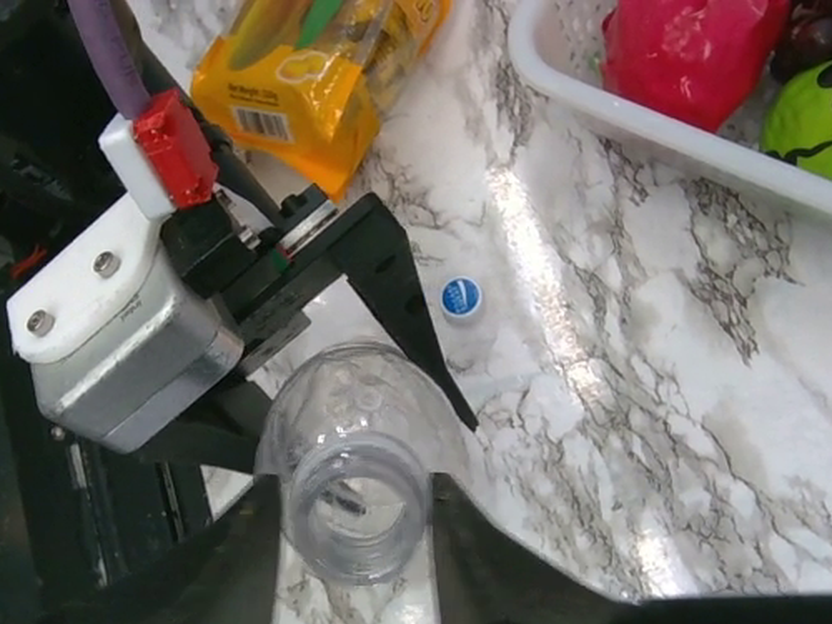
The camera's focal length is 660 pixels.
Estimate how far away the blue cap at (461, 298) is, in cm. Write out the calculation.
Actual span ≈ 2.8 cm
Edge pixels: (461, 278), (461, 320)
Apparent span = 320 - 278 = 42 px
Depth = focal length * actual span / apparent span = 660 * 2.8 / 42 = 44.0 cm
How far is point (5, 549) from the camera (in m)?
0.526
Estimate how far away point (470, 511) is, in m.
0.115
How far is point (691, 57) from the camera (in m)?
0.343
